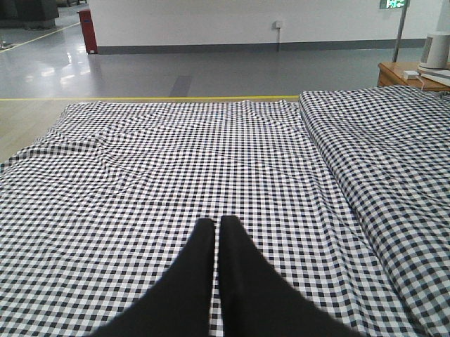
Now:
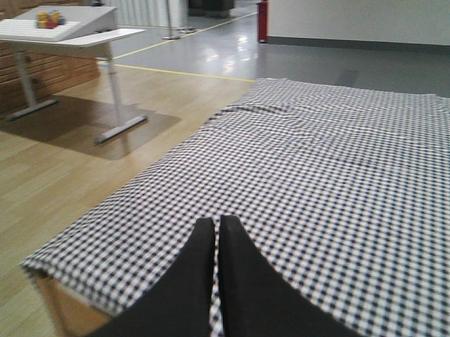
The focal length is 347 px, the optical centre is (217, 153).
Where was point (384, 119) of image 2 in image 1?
[202, 138]
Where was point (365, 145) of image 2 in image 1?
[183, 176]
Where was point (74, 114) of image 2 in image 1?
out of view
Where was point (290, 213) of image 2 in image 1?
[83, 311]
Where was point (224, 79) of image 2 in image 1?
[49, 101]
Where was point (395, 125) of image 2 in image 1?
[213, 143]
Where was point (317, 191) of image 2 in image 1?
[121, 260]
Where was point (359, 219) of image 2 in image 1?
hidden
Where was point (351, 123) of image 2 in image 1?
[169, 148]
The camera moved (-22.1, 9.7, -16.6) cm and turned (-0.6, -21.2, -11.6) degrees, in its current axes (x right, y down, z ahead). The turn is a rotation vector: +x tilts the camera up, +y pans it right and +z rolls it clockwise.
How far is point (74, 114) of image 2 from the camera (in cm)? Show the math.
Match in image 1: out of view, so can't triangulate
Estimated depth ≈ 285.8 cm
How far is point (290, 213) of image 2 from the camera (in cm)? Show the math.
Match in image 1: (83, 311)
Lens distortion: small
With the camera's turn undone = (83, 311) rotated by (0.6, 21.2, 11.6) degrees = (191, 279)
Parallax in x = 191 − 290 = -99 px
Pixels from centre = 191 − 217 = -26 px
Depth = (focal length × move right − pixels from centre × move ahead) ÷ parallax = (347 × (-22.1) − (-26) × (-16.6)) ÷ (-99) = (-7668.7 − 431.6) ÷ (-99) = -8100.3 ÷ (-99) = 81.8 cm
